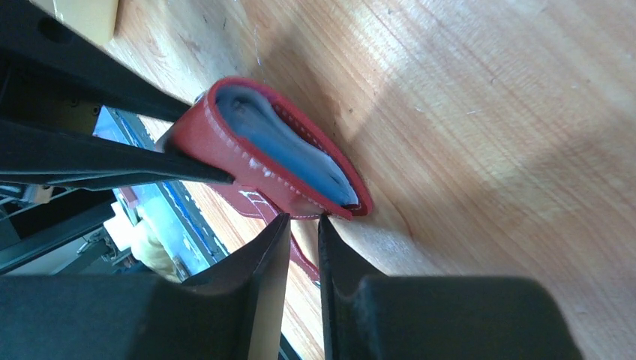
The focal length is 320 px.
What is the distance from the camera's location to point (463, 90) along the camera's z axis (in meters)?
0.080

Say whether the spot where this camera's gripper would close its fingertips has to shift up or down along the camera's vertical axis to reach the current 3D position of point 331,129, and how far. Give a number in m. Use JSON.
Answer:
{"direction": "up", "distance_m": 0.038}

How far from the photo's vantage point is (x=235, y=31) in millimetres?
144

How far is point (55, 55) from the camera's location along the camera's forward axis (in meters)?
0.108

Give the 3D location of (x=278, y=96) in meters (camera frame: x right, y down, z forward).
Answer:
(-0.013, -0.029, 0.116)

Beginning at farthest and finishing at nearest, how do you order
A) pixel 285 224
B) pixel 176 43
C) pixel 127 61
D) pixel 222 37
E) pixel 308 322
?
pixel 127 61 > pixel 308 322 > pixel 176 43 > pixel 222 37 > pixel 285 224

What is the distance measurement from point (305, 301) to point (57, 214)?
4.776 meters

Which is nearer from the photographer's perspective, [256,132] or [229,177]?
[256,132]

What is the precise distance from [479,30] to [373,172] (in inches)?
2.29

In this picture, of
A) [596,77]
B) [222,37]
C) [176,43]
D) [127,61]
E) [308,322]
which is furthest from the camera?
[127,61]

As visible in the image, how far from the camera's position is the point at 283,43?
12.3 centimetres

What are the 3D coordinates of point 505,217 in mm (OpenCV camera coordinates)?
(52, 11, 87)

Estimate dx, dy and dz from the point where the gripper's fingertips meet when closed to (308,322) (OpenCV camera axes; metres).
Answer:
(0.001, 0.093, 0.101)

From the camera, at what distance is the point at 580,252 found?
0.077 metres

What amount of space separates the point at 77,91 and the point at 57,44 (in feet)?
0.075

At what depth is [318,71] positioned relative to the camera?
0.380 feet

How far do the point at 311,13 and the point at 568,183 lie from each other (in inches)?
3.44

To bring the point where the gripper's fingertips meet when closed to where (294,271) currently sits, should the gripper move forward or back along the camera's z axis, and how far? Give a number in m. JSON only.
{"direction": "forward", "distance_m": 0.075}

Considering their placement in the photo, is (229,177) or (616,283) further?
(229,177)

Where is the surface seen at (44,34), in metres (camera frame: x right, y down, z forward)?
(-0.090, -0.048, 0.106)

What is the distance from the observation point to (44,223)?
12.087 feet

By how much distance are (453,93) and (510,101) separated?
14 millimetres

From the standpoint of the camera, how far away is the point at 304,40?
11.4 cm

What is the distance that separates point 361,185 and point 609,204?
72 millimetres

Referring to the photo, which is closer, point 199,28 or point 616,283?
point 616,283

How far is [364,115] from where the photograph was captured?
0.109 meters

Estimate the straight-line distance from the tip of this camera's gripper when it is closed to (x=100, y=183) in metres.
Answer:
0.101
